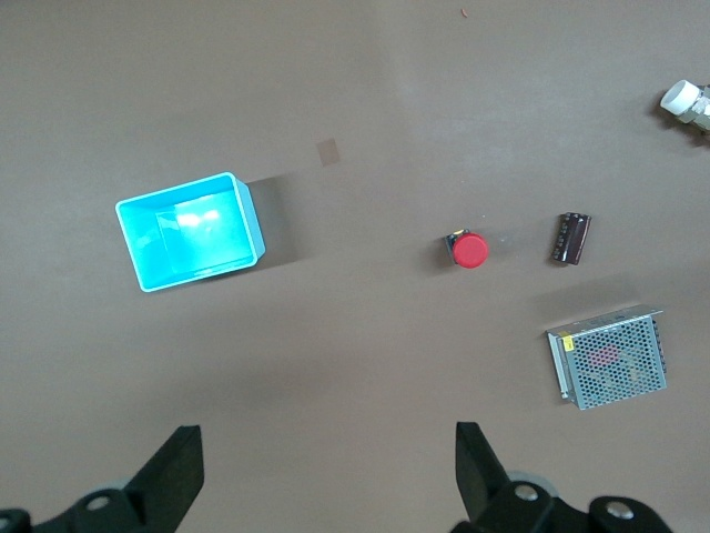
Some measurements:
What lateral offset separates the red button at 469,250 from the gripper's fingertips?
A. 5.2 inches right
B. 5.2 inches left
A
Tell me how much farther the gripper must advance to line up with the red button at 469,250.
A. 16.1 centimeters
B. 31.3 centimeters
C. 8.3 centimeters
B
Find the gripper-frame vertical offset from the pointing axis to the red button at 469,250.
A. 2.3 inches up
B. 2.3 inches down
A
